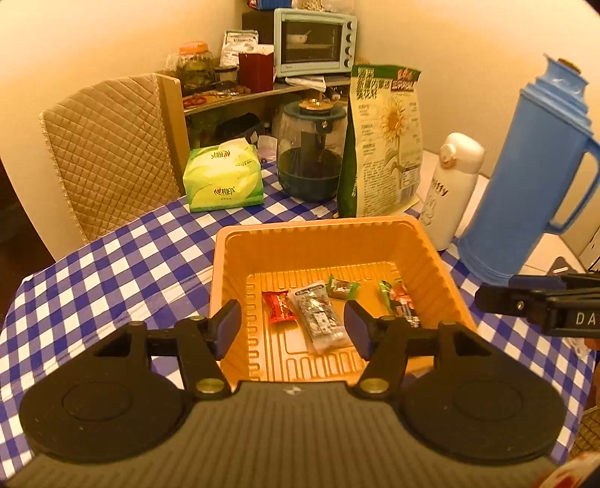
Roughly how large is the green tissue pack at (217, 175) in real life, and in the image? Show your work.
Actual size ≈ 12.9 cm
Endpoints: (182, 180), (261, 169)
Size in the image = √((261 − 182)² + (180 − 169)²) = 80 px
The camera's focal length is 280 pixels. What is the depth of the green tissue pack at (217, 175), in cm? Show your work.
Depth = focal length × actual size / size in the image = 280 × 12.9 / 80 = 45.1 cm
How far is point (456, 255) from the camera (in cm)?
40.9
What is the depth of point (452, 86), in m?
0.835
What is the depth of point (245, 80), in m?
0.895
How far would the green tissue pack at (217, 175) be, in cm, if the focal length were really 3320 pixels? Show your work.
Depth = focal length × actual size / size in the image = 3320 × 12.9 / 80 = 535.4 cm
